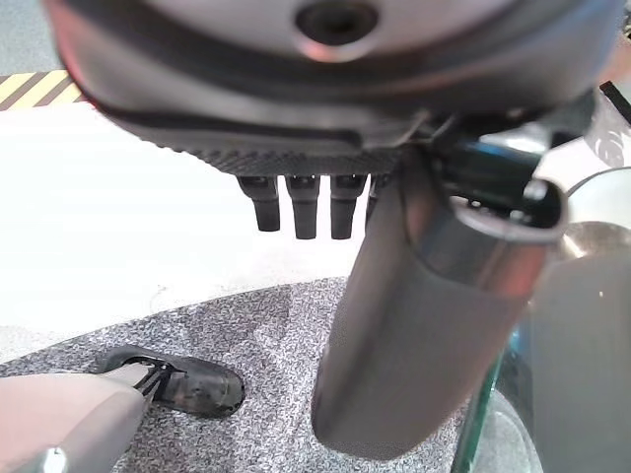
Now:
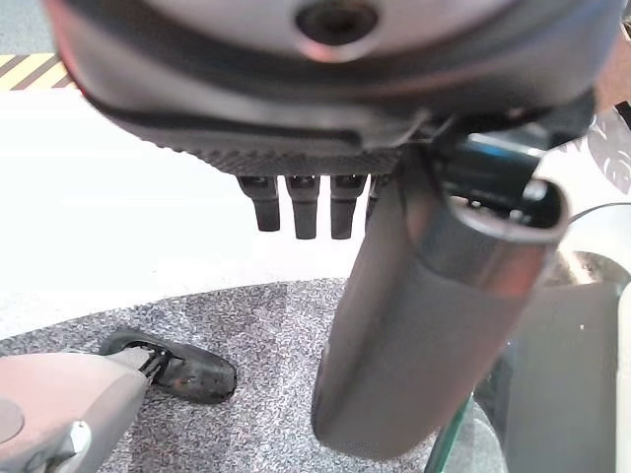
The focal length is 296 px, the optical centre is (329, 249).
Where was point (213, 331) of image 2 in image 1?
[215, 341]
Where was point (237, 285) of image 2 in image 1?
[236, 291]
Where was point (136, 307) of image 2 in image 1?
[133, 322]
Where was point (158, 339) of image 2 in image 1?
[158, 353]
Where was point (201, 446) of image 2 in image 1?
[213, 463]
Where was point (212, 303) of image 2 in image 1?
[212, 312]
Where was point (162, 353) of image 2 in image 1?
[163, 367]
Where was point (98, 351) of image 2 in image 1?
[96, 370]
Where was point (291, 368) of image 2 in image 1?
[298, 373]
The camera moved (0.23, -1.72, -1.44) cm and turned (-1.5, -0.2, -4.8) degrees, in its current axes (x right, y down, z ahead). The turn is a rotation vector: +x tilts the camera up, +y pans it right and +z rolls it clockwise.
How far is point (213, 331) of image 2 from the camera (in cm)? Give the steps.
In image 1: (215, 341)
Lens distortion: small
With the camera's turn undone = (215, 341) rotated by (1.5, 0.2, 4.8) degrees = (210, 323)
Disparity in y = 323 - 331 = -8 px, too small to triangulate
Estimated depth ≈ 47.9 cm
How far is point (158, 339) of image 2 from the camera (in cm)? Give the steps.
In image 1: (158, 353)
Lens distortion: small
With the camera's turn undone = (158, 353) rotated by (1.5, 0.2, 4.8) degrees = (153, 330)
Disparity in y = 330 - 339 = -9 px, too small to triangulate
Estimated depth ≈ 43.7 cm
